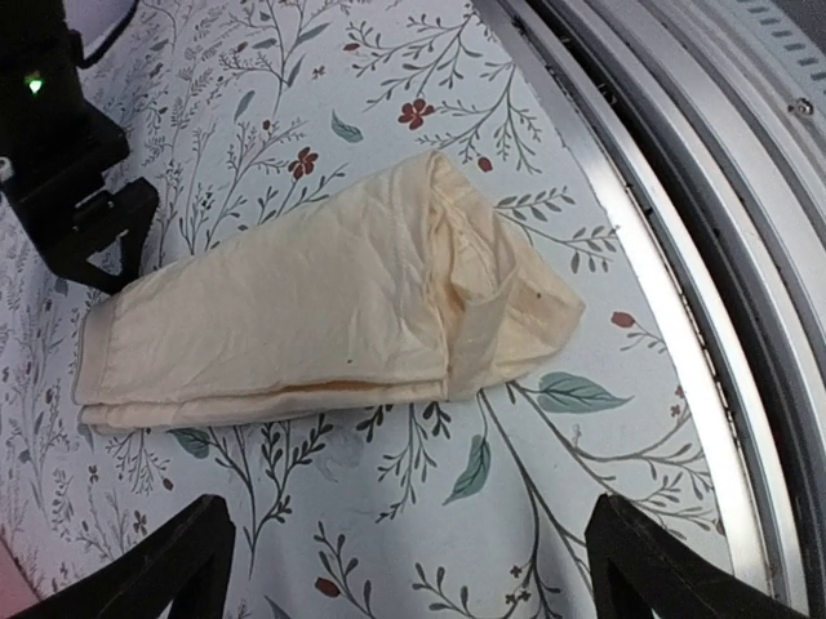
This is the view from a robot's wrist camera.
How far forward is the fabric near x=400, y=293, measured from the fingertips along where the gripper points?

8.2 cm.

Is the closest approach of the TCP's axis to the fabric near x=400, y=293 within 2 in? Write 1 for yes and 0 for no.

1

